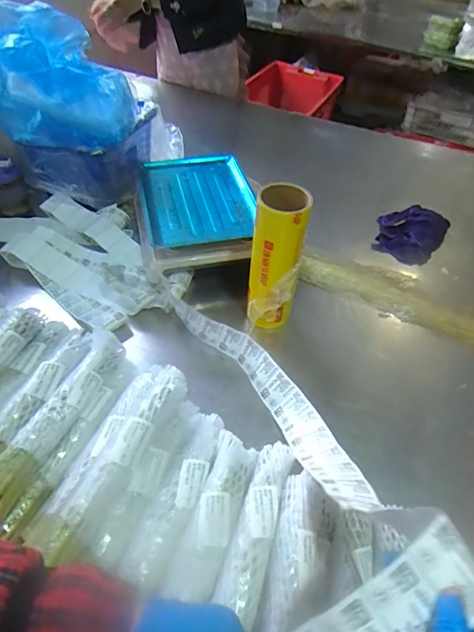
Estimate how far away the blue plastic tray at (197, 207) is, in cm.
90.3
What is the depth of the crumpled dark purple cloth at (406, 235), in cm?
101.4
